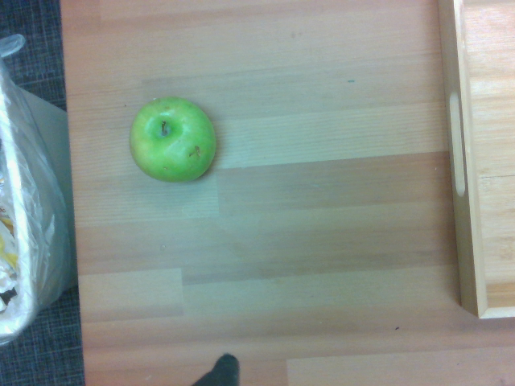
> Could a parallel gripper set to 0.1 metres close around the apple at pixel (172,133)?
Yes.
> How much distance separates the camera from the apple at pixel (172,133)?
About 37.9 centimetres.
